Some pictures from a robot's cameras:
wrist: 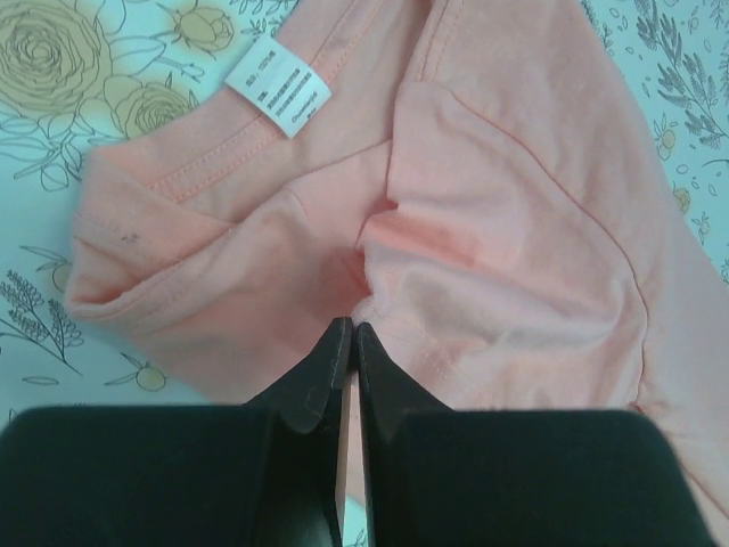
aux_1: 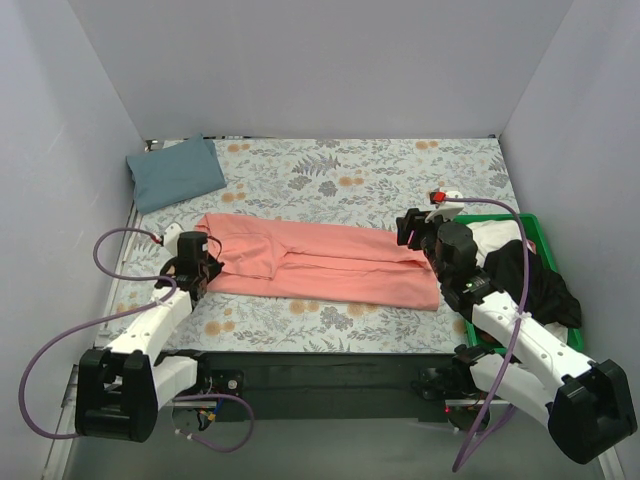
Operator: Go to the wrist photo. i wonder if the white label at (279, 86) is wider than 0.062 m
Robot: Nope.
